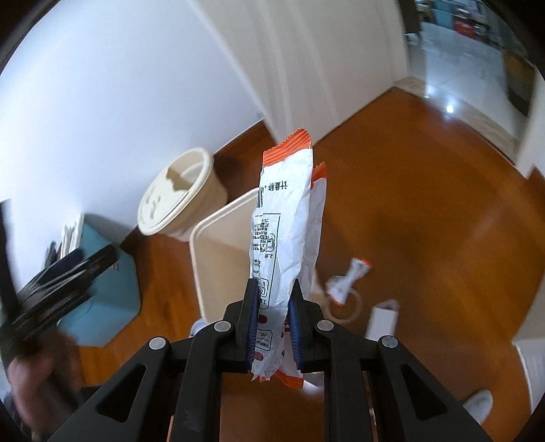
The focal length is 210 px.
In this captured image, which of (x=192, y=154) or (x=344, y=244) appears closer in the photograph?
(x=344, y=244)

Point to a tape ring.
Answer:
(344, 306)

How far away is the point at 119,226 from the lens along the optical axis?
32.94 inches

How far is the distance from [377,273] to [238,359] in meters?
0.492

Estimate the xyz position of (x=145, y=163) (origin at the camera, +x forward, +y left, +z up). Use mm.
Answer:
(721, 514, 282)

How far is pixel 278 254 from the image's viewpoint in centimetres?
10.6

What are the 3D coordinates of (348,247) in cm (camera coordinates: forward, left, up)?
(52.9, -20.5, -3.9)

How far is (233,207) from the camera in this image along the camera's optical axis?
1.370 ft

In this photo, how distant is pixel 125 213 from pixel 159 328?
21.58 inches

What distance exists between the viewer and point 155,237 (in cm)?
89.6

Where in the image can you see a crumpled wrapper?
[348,278]

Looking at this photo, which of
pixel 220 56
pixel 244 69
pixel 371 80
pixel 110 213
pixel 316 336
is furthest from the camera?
pixel 110 213

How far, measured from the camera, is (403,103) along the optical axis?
0.672 m

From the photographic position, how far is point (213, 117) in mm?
734

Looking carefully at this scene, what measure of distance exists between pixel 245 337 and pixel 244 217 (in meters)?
0.384

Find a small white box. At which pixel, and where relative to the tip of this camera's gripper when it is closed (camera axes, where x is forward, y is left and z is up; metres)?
[383,320], offset (0.243, -0.235, -0.150)

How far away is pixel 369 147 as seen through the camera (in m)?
0.641

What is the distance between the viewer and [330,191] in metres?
0.627

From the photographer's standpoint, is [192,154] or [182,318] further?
[192,154]

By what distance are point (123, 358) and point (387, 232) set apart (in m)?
1.169
